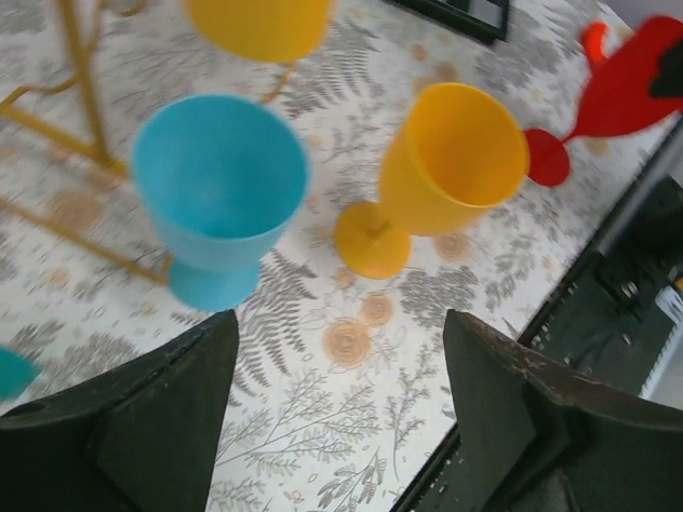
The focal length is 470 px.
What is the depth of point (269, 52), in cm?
23.6
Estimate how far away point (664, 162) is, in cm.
58.7
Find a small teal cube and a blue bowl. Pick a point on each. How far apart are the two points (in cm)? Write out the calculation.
Small teal cube: pixel (7, 372), depth ~ 29.0 cm
Blue bowl: pixel (219, 153), depth ~ 26.9 cm
Gap across the image ~ 19.3 cm
Depth gap = 29.0 - 26.9 = 2.1 cm
Total distance = sqrt(gap across the image**2 + depth gap**2) = sqrt(19.3**2 + 2.1**2) = 19.4 cm
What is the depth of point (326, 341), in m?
0.38
